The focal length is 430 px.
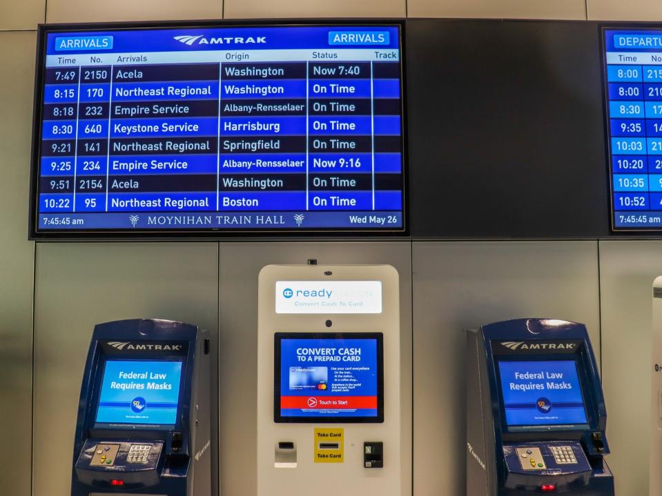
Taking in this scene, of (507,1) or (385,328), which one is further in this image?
(507,1)

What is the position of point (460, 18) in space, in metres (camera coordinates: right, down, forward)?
(0.76, -1.36, 2.54)

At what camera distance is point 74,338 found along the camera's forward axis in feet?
8.70

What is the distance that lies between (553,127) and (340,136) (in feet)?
4.01

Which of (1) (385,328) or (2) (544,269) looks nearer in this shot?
(1) (385,328)

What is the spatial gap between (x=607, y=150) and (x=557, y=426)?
157cm

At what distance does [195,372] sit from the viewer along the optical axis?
6.89 feet

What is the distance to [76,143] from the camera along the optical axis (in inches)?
98.4

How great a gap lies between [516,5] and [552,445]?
8.35ft

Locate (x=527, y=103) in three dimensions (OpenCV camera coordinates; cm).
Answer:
(113, -83, 247)

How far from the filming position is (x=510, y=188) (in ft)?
7.98

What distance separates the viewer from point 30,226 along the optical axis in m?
2.47

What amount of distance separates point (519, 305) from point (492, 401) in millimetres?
789

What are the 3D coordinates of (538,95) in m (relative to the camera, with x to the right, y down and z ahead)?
(1.19, -0.88, 2.47)

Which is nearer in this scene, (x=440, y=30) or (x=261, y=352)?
(x=261, y=352)

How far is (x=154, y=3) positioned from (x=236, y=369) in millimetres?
2356

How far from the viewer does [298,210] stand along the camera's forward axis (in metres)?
2.42

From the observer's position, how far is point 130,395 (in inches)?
83.3

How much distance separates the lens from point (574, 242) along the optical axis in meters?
2.63

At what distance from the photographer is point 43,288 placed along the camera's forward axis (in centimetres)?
268

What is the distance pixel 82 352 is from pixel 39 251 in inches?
27.3
